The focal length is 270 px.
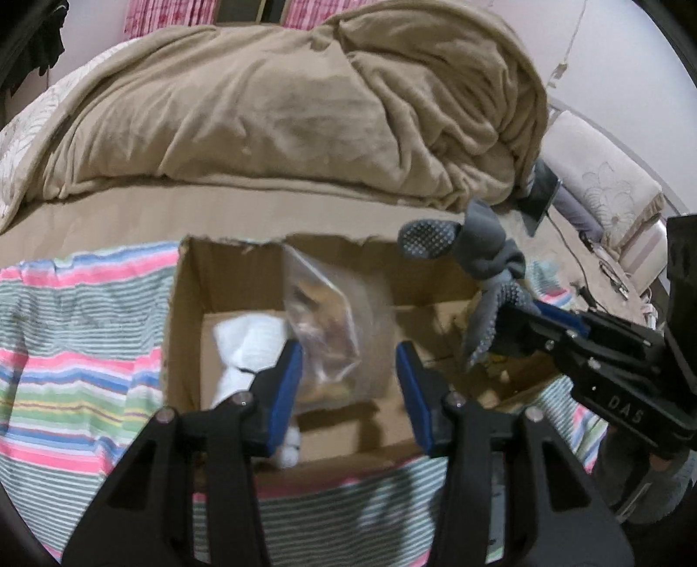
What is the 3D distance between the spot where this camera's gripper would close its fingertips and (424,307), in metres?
0.127

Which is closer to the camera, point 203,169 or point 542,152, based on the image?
point 203,169

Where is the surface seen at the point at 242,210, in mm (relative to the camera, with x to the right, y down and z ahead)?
(-124, -85, 294)

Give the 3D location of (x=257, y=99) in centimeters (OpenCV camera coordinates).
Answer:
(-11.1, -22.7, 26.2)

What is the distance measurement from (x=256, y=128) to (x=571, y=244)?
929mm

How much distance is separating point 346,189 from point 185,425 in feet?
1.176

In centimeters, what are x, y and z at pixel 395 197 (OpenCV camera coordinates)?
(7.7, -13.4, 40.4)

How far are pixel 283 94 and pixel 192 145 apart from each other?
5.17 inches

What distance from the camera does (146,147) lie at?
0.237 meters

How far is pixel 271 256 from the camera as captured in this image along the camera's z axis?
6.10 inches

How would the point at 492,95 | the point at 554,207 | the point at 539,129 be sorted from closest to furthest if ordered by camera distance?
the point at 492,95 → the point at 539,129 → the point at 554,207

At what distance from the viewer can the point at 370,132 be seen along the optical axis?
12.77 inches

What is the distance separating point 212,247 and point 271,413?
0.103 metres

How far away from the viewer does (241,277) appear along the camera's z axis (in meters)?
0.158

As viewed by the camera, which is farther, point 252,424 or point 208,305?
point 208,305

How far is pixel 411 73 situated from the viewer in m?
0.312

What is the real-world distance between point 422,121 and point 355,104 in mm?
108

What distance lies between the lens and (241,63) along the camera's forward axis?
26.3 centimetres

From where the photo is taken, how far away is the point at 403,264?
19.1 centimetres

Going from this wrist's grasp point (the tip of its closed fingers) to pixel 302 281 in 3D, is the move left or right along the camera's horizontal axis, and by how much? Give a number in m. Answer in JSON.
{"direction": "left", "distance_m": 0.020}

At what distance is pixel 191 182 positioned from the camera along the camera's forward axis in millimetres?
300

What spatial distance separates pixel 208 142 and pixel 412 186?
30.2 centimetres

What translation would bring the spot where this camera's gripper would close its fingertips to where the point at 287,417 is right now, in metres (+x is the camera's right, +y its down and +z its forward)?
(-0.021, 0.013, -0.047)

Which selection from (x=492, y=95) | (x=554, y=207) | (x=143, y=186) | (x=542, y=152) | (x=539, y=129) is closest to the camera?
(x=143, y=186)

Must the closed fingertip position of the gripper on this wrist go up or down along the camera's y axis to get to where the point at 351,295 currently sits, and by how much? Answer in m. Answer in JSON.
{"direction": "up", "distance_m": 0.029}

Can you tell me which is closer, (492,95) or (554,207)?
(492,95)

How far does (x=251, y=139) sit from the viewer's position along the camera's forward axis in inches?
11.16
